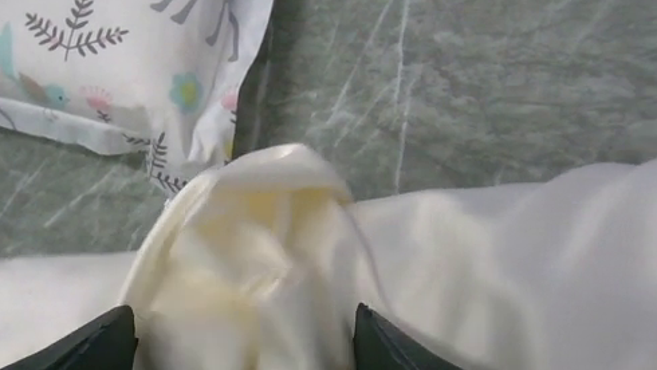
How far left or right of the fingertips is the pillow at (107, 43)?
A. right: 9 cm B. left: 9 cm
B

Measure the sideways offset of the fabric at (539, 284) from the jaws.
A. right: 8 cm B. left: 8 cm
A

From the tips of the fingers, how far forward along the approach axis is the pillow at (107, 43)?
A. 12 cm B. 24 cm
B

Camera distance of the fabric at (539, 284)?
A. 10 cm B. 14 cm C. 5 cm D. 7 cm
B

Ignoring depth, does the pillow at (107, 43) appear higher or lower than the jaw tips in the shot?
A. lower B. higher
B

